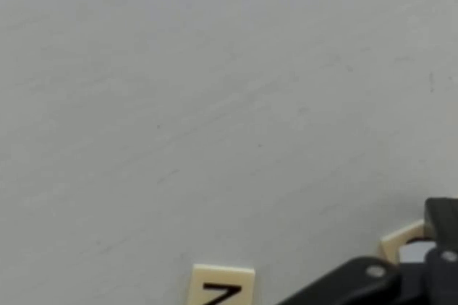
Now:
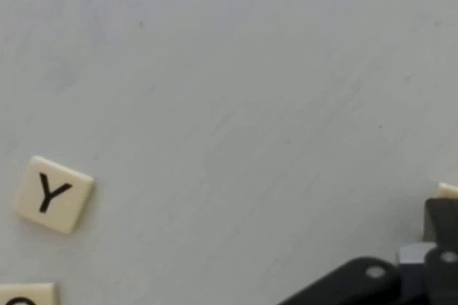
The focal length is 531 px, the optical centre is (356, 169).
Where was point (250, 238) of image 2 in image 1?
[78, 210]
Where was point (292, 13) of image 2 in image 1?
[211, 4]
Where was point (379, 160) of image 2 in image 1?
[246, 177]
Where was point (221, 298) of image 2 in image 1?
[17, 265]
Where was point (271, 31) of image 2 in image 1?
[183, 12]
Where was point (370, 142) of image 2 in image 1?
[243, 156]
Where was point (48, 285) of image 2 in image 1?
out of view
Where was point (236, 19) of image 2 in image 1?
out of view
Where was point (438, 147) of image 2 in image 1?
[309, 186]
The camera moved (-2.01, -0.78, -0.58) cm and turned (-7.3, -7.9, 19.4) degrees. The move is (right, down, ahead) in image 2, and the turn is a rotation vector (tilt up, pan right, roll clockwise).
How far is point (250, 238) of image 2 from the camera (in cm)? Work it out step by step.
In image 1: (78, 210)
Lens distortion: small
Without the rotation = (78, 210) rotated by (7.3, 7.9, -19.4) degrees = (183, 215)
Shift in x = 183 - 250 = -67 px
Pixels from centre = 183 - 356 = -173 px
Depth = (focal length · move right - pixels from centre · move ahead) / shift = (531 · (-2.01) - (-173) · (-0.58)) / (-67) = (-1067.31 - 100.34) / (-67) = -1167.65 / (-67) = 17.4 cm
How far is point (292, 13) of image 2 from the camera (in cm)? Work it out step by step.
In image 1: (211, 4)
Lens distortion: small
Without the rotation = (211, 4) rotated by (7.3, 7.9, -19.4) degrees = (224, -18)
Shift in x = 224 - 292 = -68 px
Pixels from centre = 224 - 356 = -132 px
Depth = (focal length · move right - pixels from centre · move ahead) / shift = (531 · (-2.01) - (-132) · (-0.58)) / (-68) = (-1067.31 - 76.56) / (-68) = -1143.87 / (-68) = 16.8 cm
